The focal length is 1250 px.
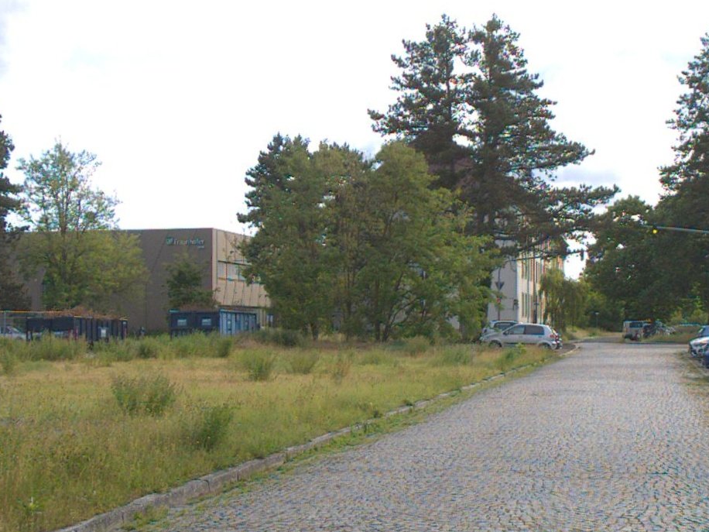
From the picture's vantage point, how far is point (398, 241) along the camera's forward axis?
2435 inches

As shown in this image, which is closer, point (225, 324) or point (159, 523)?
point (159, 523)

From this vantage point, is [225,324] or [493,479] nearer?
[493,479]

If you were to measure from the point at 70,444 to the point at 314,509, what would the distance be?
3046 millimetres

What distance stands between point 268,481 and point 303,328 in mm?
51329

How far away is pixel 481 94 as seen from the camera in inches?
3172

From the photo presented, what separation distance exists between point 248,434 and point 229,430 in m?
1.10

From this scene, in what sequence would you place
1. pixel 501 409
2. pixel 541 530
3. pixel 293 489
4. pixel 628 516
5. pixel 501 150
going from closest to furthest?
pixel 541 530 < pixel 628 516 < pixel 293 489 < pixel 501 409 < pixel 501 150

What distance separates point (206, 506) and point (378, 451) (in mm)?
4618

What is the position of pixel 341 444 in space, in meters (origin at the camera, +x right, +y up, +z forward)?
(-0.18, -2.33, 17.12)

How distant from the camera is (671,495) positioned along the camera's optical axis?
11.1 m

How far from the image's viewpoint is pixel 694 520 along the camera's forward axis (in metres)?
9.70

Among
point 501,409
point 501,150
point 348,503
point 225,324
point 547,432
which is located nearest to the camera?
point 348,503

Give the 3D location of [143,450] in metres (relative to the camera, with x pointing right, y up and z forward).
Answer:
(-2.11, -1.75, 12.42)

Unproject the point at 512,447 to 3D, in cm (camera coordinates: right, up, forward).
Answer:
(195, -213, 1534)

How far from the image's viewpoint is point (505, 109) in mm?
79177

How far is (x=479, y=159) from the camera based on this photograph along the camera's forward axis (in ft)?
258

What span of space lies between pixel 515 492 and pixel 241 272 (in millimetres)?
53814

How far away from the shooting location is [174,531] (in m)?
9.71

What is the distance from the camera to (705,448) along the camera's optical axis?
15.3m

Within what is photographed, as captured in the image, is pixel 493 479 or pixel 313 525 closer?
pixel 313 525

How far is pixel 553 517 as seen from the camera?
383 inches

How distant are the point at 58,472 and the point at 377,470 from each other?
385cm
